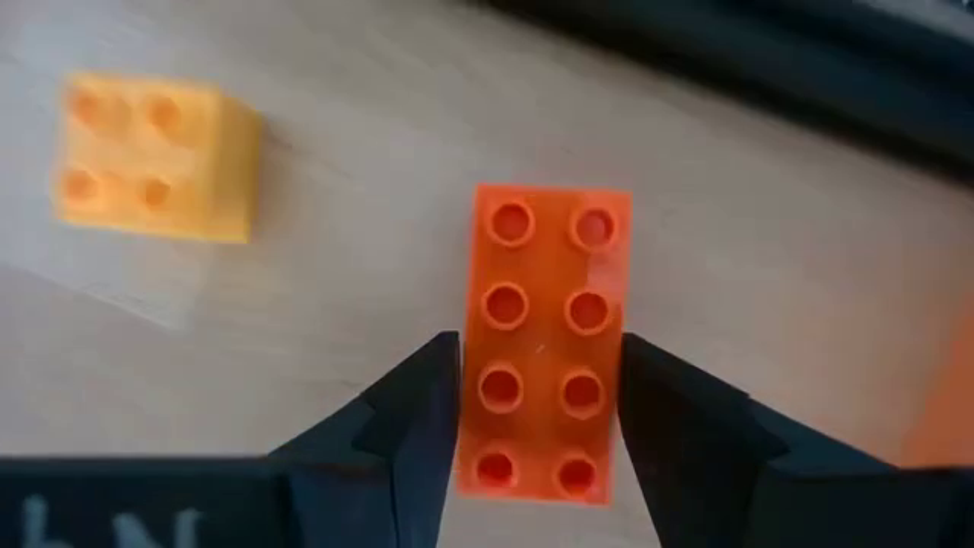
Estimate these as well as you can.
### Rotating the picture 90 degrees counterclockwise, which would sit farther left, the orange block near (550, 268) or the orange brick near (157, 168)?
A: the orange brick B: the orange block
A

### Taking x as the pixel column, increasing rightward, which object would argmin over x return: the orange brick near (157, 168) or the orange block near (550, 268)?
A: the orange brick B: the orange block
A

### If tape were laid horizontally from the left edge of the picture, which would it reach only using more tape, the orange brick near (157, 168) or the orange block near (550, 268)?
A: the orange block B: the orange brick
A

